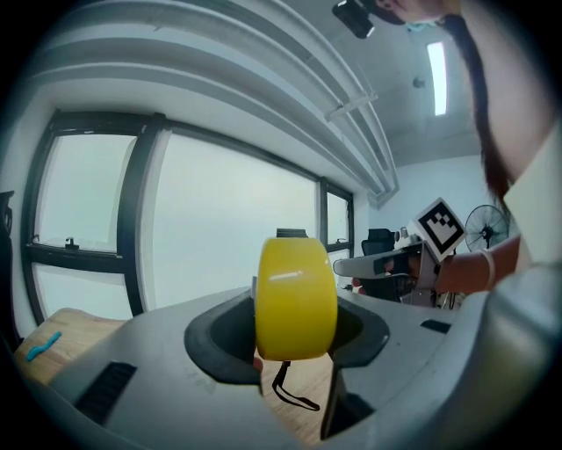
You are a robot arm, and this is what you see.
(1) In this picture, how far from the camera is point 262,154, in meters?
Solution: 0.992 meters.
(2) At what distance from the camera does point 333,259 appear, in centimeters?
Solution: 169.2 centimeters.
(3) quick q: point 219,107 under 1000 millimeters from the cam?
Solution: Yes.
